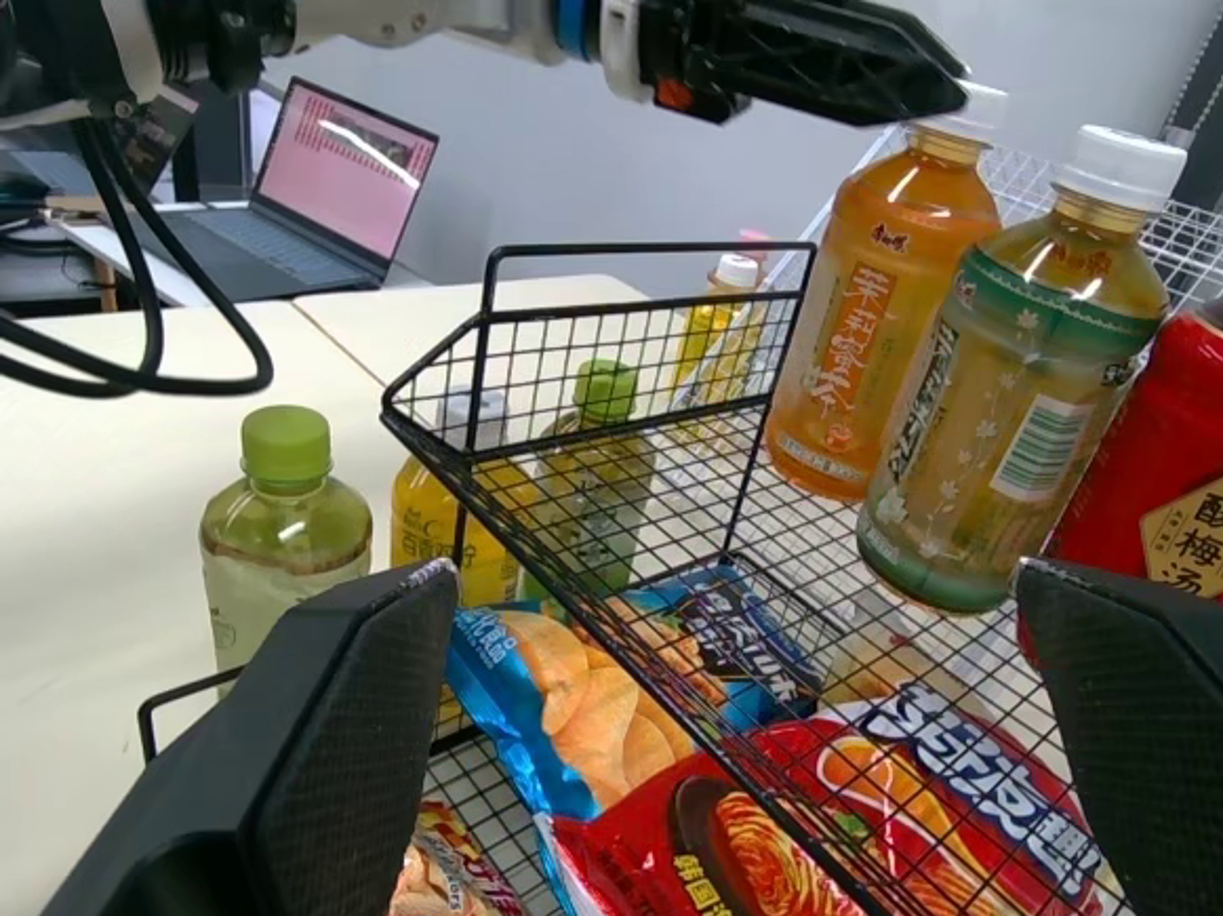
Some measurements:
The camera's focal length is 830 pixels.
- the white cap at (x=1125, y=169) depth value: 7.8 in.
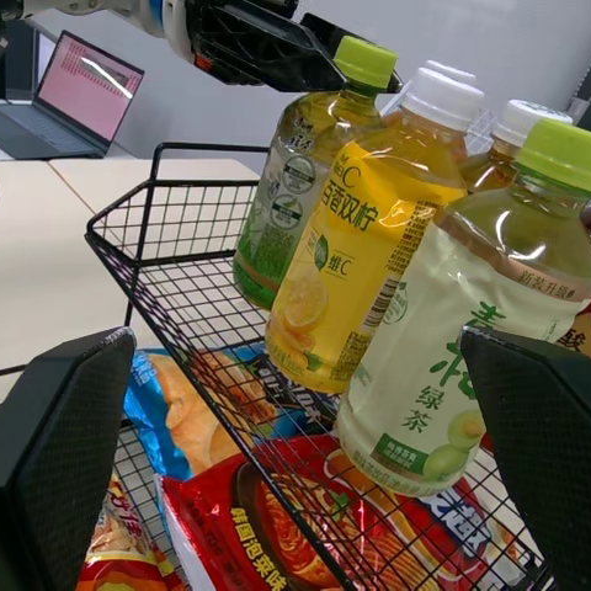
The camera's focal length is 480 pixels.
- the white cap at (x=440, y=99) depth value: 7.6 in.
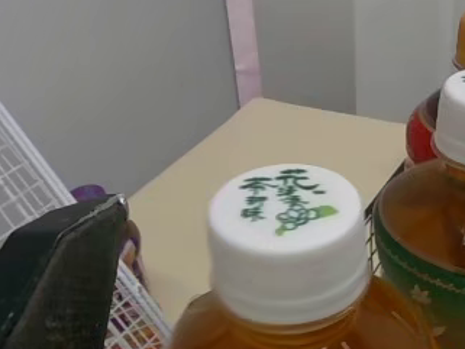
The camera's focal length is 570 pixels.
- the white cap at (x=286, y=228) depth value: 3.6 in.
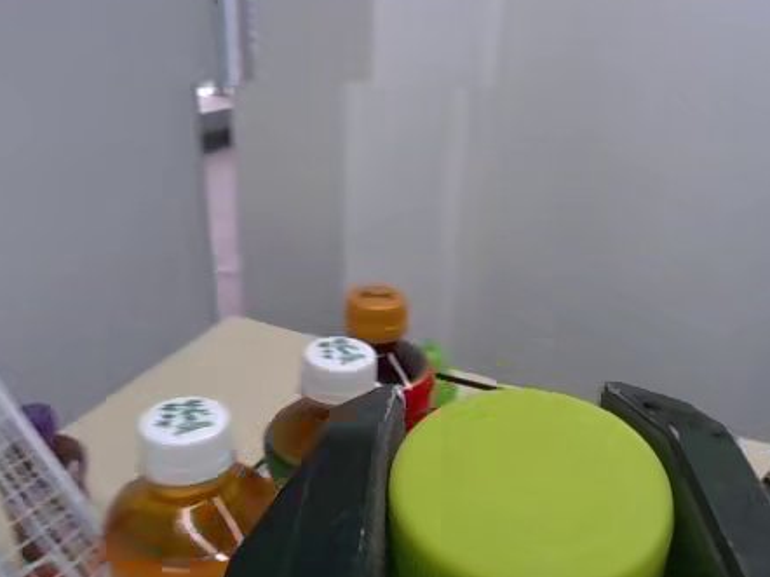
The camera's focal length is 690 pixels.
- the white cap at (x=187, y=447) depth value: 8.9 in.
